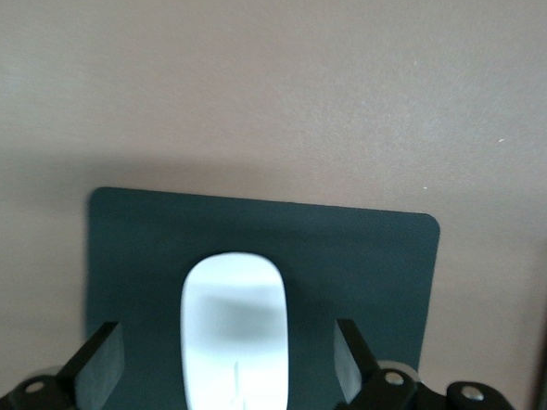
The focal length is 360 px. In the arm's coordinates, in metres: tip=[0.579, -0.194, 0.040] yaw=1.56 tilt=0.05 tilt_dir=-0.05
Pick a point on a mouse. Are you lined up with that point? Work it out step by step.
Mouse: at (233, 303)
Going straight down, the gripper lands at: (234, 293)
Offset right in the picture ≈ -0.001 m
Offset up in the picture ≈ -0.005 m
Picture right, in the arm's axes = (cos(yaw), sin(yaw)) = (cos(1.56), sin(1.56)) = (0.011, 1.000)
Picture up, in the arm's axes = (-sin(yaw), cos(yaw)) = (-1.000, 0.011)
Move = offset right · picture right + offset up · picture up = -0.001 · (0.011, 1.000) + (-0.005) · (-1.000, 0.011) = (0.005, -0.001) m
Target = tip + move = (0.579, -0.194) + (0.005, -0.001) = (0.584, -0.195) m
Length of the move = √(0.005² + (-0.001)²) = 0.005 m
Lined up (within 0.02 m)? 0.005 < 0.02, so yes
